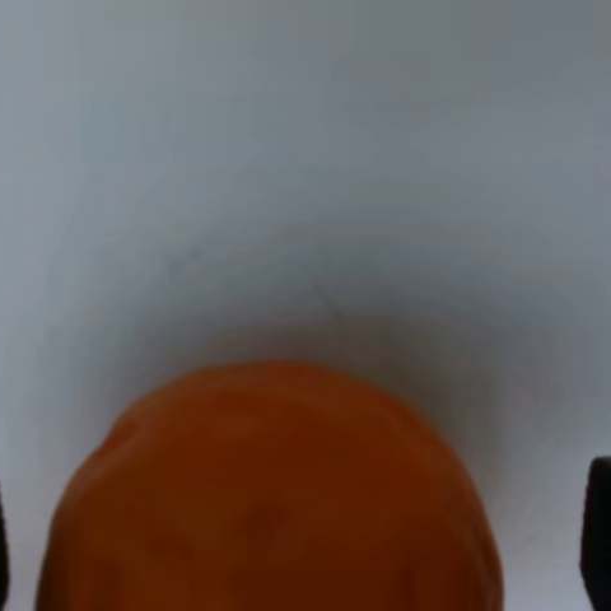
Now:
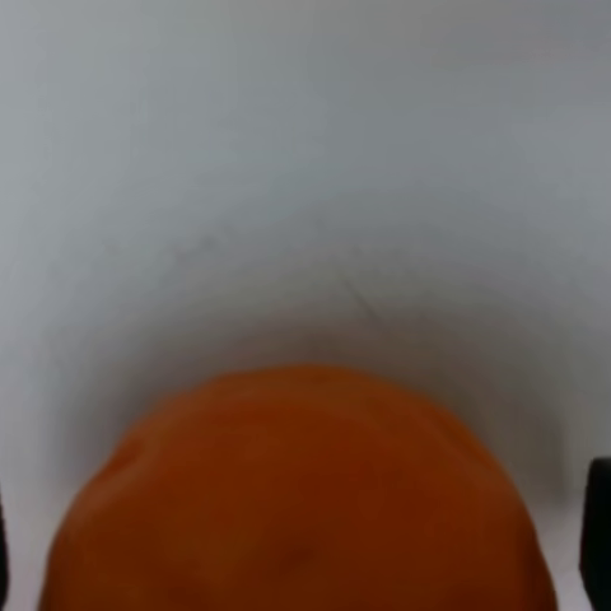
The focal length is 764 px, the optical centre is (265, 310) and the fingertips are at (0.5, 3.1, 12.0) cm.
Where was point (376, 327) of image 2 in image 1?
[341, 328]
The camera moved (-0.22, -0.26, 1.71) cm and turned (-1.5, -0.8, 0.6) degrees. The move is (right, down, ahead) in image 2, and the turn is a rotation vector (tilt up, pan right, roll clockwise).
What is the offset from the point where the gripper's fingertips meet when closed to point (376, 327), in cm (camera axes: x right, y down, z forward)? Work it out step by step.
Match in image 1: (341, 328)
Lens distortion: small
With the camera's turn undone = (341, 328) rotated by (1.5, 0.8, -0.6) degrees = (352, 307)
Shift in x = 352 - 376 = -24 px
Pixels from centre = 352 - 265 = 87 px
Depth = (focal length · move right - pixels from centre · move ahead) / shift = (764 · (-0.22) - 87 · 1.71) / (-24) = (-168.08 - 148.77) / (-24) = -316.85 / (-24) = 13.2 cm
Right of the camera = (x - centre x) · depth / focal length = (376 - 265) · 13.2 / 764 = 1.9 cm
Down from the camera = (y - centre y) · depth / focal length = (327 - 310) · 13.2 / 764 = 0.3 cm
From the fingertips = (right, down, depth) - fingertips = (1.9, 0.3, 13.2) - (0.5, 3.1, 12.0) = (1.4, -2.8, 1.2) cm
If I closed now, would that point be between the fingertips? no
